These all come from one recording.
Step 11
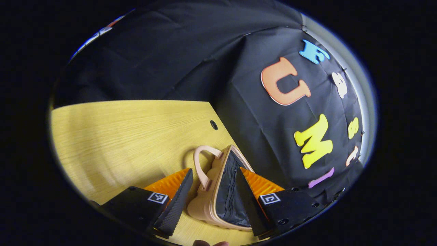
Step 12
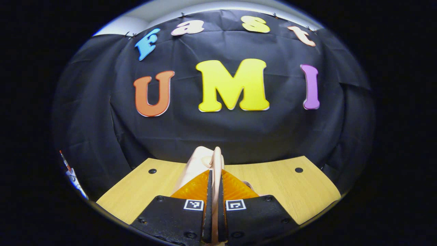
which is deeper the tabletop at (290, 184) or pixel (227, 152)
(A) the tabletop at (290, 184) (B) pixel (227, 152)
B
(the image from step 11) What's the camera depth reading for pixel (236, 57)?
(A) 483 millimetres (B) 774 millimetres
A
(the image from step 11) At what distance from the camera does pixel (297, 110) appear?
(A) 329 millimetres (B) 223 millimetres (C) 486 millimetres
C
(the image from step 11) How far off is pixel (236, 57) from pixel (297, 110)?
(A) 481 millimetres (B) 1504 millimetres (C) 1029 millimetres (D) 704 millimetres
A
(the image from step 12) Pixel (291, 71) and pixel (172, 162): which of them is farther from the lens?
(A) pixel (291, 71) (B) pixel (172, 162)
B
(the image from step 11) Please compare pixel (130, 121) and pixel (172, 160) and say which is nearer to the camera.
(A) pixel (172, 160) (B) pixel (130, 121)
B
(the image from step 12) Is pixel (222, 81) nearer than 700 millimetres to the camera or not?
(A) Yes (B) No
A
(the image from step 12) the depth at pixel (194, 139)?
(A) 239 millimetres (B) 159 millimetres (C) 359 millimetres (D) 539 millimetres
D
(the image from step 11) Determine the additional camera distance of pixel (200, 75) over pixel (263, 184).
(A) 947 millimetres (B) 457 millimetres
B
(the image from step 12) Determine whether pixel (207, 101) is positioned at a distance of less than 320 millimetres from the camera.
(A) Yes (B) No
B
